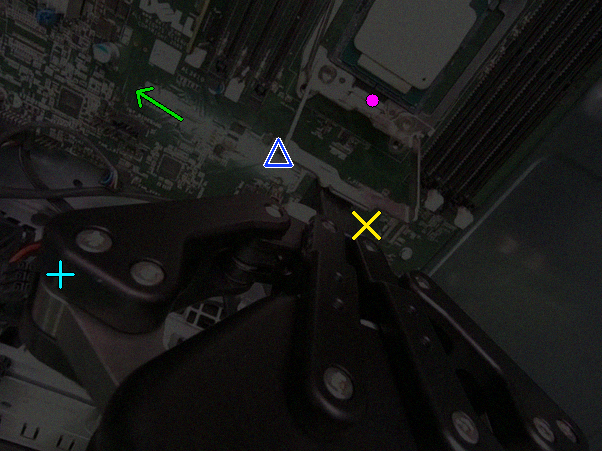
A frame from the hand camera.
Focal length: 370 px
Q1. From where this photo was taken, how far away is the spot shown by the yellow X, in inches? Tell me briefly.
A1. 8.7 inches from the camera.

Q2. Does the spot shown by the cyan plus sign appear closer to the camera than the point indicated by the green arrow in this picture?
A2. yep

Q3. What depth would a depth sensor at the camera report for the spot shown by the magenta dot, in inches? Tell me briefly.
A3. 7.1 inches, roughly.

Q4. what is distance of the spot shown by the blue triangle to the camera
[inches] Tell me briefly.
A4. Roughly 7.9 inches.

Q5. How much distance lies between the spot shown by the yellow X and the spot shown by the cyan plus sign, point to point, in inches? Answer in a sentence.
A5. They're about 7.0 inches apart.

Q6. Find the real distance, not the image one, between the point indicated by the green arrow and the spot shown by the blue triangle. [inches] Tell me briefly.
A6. About 3.1 inches, straight-line.

